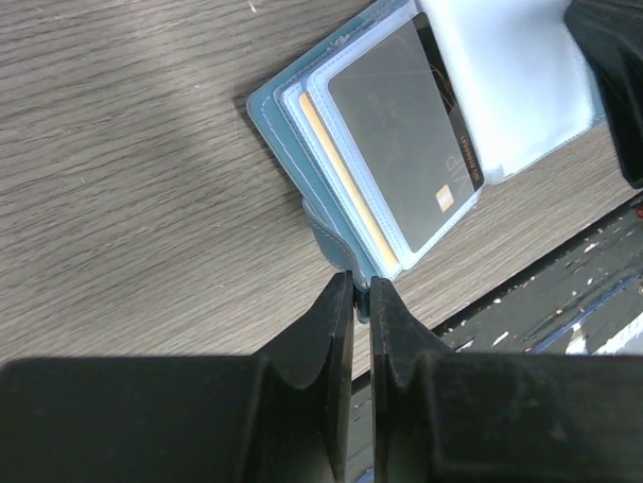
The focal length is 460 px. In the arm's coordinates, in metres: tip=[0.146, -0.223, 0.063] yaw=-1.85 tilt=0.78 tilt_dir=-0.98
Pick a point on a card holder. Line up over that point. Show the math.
Card holder: pixel (402, 119)
Spot straight below the gripper: (292, 242)
Offset right in the image ≈ 0.040 m
Offset up in the image ≈ 0.049 m
Image right, in the arm's axes = (cos(yaw), sin(yaw)) = (cos(-1.85), sin(-1.85)) = (-0.276, -0.961)
Image up, in the arm's axes = (-sin(yaw), cos(yaw)) = (0.961, -0.276)
Move = offset right × image right + offset up × image up = 0.040 × (-0.276, -0.961) + 0.049 × (0.961, -0.276) = (0.036, -0.052) m
Goal = tip + move = (0.146, -0.223) + (0.036, -0.052) = (0.182, -0.275) m
Distance to move = √(0.036² + (-0.052)²) = 0.063 m
Lined up to begin with (within 0.02 m)? 0.063 ≥ 0.02, so no
